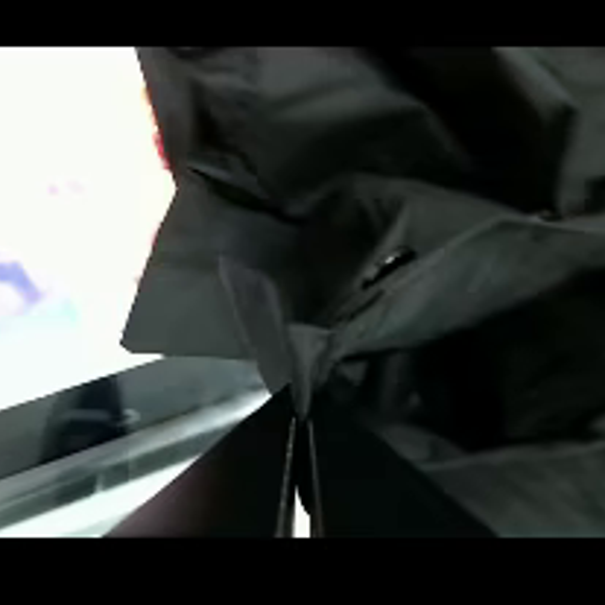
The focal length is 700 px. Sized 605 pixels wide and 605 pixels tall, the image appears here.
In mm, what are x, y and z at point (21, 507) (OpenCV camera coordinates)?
(-140, 102, 346)

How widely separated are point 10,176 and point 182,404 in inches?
5.29

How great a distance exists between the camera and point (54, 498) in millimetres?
348

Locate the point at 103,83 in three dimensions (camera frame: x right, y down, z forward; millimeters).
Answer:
(-85, -94, 298)

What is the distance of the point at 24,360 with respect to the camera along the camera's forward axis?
32.5cm

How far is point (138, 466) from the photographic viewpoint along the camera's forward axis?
354 millimetres

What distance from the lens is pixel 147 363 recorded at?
340 millimetres

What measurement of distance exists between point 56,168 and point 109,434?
131mm

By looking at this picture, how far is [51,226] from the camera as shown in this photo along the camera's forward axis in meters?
0.31

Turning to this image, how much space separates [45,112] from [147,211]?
6.0 cm

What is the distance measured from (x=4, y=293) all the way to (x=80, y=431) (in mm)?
77

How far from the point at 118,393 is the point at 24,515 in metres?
0.08

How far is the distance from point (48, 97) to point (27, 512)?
20.2 centimetres

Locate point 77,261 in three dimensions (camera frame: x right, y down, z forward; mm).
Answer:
(-103, -19, 317)

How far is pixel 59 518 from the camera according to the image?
0.35 meters

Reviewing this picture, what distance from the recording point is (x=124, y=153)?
30.9 cm

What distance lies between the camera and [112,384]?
338 mm

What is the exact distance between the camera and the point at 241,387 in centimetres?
35.5
